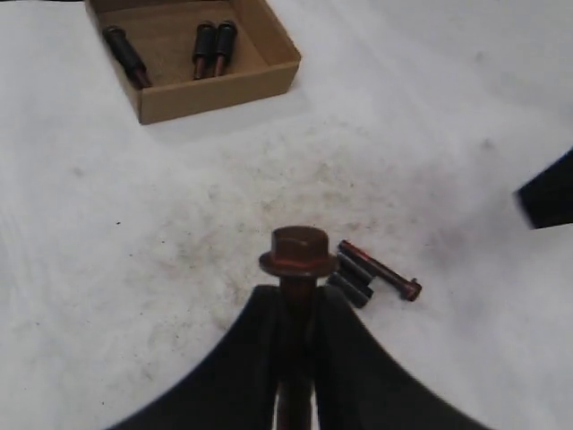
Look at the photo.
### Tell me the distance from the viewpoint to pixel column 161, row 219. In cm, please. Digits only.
38.6

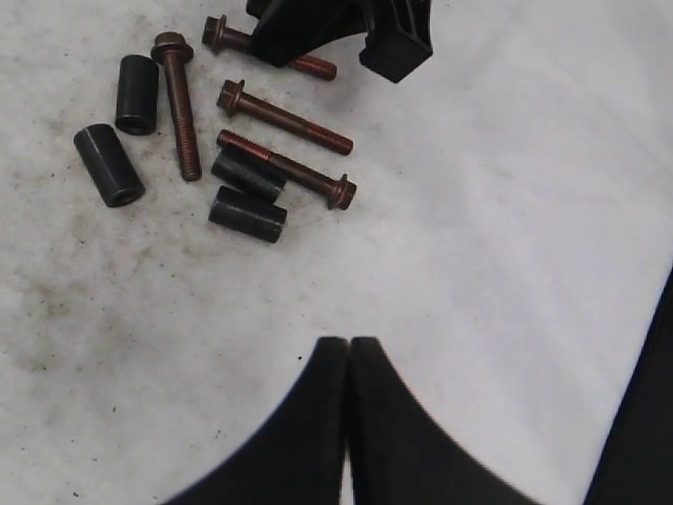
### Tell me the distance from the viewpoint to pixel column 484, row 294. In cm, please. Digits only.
28.5

